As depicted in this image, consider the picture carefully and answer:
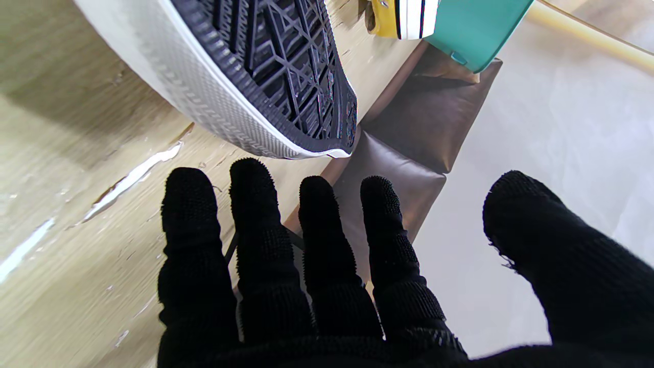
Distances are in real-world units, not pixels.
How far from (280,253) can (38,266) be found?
11.7 centimetres

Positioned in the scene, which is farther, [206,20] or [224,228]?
[224,228]

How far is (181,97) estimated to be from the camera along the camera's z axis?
0.271 ft

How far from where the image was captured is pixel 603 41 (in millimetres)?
682

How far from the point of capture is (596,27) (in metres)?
0.696

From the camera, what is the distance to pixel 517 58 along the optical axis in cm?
66.2

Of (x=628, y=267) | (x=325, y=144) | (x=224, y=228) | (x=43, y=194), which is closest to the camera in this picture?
(x=628, y=267)

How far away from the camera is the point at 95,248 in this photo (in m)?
0.147

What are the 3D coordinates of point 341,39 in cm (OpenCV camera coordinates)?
(0.8, -14.1, 27.6)

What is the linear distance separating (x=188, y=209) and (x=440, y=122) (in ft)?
1.962

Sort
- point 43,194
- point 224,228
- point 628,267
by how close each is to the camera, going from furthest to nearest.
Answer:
point 224,228 > point 43,194 > point 628,267

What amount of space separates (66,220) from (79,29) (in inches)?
3.26

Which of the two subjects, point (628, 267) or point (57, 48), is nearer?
point (628, 267)

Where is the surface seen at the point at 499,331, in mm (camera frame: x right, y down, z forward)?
(275, 250, 460)

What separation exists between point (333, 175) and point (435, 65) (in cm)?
36.2

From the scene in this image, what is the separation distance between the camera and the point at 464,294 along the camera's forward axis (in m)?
0.481

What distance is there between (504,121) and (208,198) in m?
0.672

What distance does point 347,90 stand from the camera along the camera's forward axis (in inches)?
8.35

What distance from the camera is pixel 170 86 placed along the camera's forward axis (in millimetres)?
79

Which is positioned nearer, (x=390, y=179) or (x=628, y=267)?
(x=628, y=267)

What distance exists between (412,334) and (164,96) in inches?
4.22

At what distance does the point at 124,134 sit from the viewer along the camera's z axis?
124 mm

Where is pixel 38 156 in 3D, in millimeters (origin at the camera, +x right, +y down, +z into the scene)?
(-105, -9, 98)
